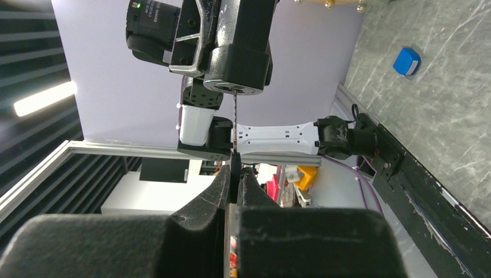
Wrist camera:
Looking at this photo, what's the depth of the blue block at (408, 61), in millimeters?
470mm
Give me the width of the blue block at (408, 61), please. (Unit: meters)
0.043m
